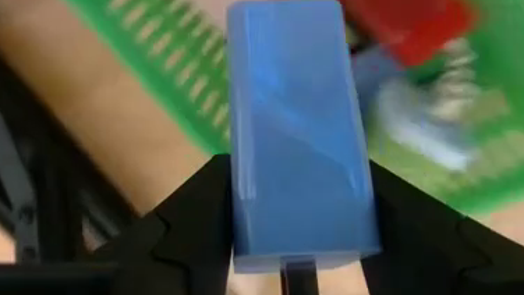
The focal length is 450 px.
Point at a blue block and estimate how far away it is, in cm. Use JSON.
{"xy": [294, 127], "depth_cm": 8.7}
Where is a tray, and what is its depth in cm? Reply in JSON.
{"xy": [495, 24], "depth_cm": 14.3}
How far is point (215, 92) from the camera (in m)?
0.178
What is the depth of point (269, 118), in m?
0.088
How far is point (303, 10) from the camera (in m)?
0.095
